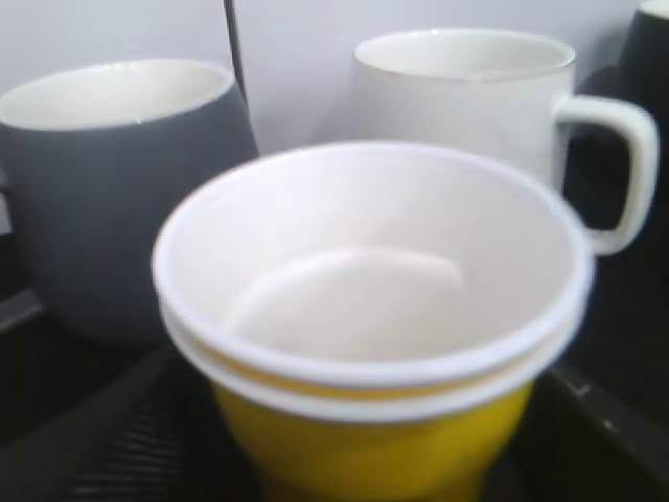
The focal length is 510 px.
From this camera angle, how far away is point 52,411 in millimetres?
156

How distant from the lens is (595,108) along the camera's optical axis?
175 mm

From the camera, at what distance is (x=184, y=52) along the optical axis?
282 mm

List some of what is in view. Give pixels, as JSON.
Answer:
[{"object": "yellow cup", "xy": [366, 315]}]

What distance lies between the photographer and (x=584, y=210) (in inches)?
9.43

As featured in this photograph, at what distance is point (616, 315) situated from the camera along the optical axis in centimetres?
17.9

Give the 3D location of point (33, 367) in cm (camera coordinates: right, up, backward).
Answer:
(-9.9, -4.4, -17.1)

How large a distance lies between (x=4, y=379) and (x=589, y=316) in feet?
0.642

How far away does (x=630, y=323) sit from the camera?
0.175 m

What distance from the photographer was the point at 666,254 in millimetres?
207

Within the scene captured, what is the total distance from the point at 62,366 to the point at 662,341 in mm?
196

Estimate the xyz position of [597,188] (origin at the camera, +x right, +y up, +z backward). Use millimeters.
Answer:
(130, 22, -257)

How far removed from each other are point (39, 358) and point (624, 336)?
0.195m

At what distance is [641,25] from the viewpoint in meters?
0.259

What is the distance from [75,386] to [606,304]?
0.593 ft
